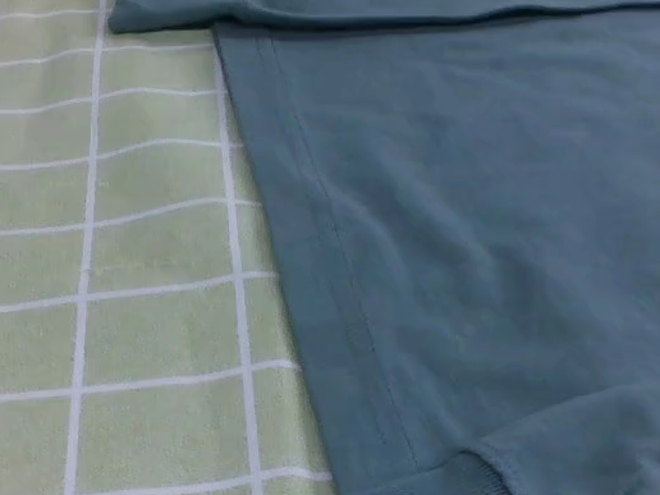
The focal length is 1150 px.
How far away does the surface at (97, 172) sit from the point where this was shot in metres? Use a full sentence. The surface at (97, 172) has a depth from the camera of 0.396 m.
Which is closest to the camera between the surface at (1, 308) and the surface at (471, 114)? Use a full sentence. Checking the surface at (1, 308) against the surface at (471, 114), the one with less depth is the surface at (1, 308).
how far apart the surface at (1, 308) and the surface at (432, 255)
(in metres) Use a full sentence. The estimated distance from the surface at (432, 255) to the surface at (1, 308) is 0.131 m.
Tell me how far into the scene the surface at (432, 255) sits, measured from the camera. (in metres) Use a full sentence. The distance from the camera to the surface at (432, 255) is 0.352 m.
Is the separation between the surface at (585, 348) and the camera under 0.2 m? no
